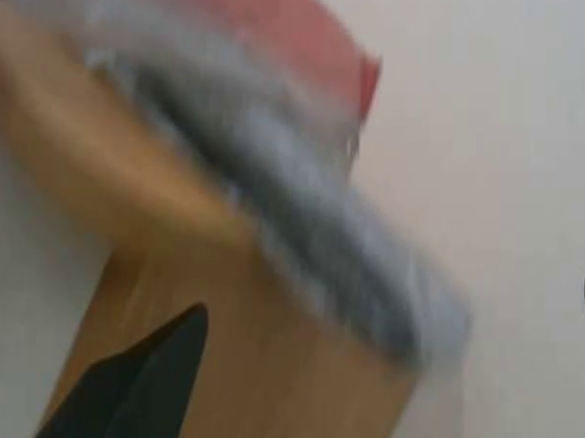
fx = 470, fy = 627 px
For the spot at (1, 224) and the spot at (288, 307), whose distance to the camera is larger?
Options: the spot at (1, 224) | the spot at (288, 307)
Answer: the spot at (288, 307)
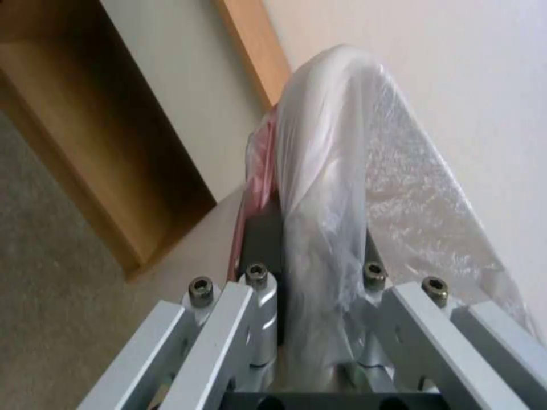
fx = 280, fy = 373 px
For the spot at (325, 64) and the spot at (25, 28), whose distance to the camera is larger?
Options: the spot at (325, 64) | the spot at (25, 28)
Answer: the spot at (25, 28)
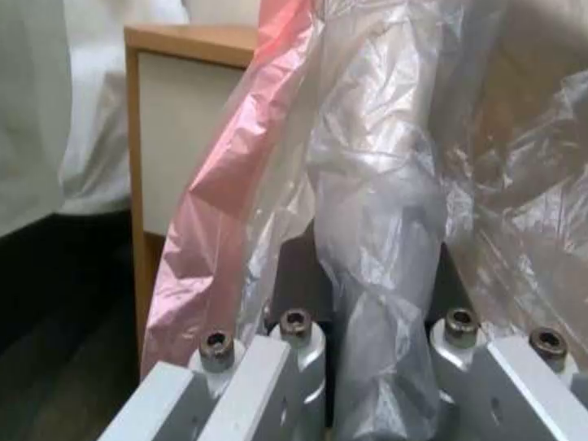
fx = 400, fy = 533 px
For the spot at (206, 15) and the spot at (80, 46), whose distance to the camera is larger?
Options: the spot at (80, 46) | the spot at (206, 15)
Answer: the spot at (206, 15)
